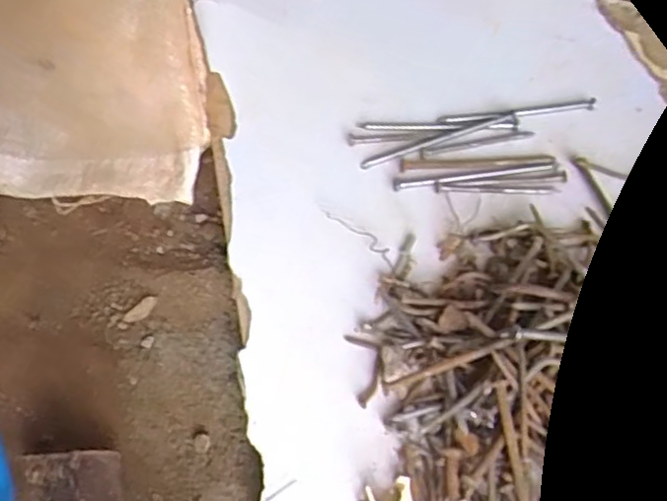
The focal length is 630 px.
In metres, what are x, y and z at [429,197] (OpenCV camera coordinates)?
(0.058, -0.032, 0.378)

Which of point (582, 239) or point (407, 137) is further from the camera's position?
point (407, 137)

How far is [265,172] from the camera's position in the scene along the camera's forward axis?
1.301 feet

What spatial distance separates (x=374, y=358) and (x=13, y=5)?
1.151 ft

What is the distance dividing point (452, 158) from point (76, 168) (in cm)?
25.5

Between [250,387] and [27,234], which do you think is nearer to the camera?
[250,387]

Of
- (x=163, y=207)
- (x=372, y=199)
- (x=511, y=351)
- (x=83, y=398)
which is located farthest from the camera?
(x=163, y=207)

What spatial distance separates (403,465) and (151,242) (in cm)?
21.1

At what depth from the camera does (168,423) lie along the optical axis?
0.33 metres

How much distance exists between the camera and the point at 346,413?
1.022 feet

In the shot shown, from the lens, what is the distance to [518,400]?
0.961ft

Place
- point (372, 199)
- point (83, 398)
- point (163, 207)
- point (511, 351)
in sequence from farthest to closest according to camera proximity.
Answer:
point (163, 207) > point (372, 199) > point (83, 398) > point (511, 351)

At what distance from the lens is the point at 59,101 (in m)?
0.43

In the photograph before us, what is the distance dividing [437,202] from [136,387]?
0.20 meters

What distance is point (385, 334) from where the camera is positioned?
330 millimetres

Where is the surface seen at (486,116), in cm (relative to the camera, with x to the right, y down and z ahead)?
(10.0, -8.7, 40.8)

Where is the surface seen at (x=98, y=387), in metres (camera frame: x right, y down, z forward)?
(-0.126, 0.073, 0.335)

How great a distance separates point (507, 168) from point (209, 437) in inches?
9.38

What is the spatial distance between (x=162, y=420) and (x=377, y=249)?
14.8 cm

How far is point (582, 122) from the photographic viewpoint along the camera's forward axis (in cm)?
41.5

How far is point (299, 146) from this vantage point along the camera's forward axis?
1.326 ft

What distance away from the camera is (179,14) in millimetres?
396
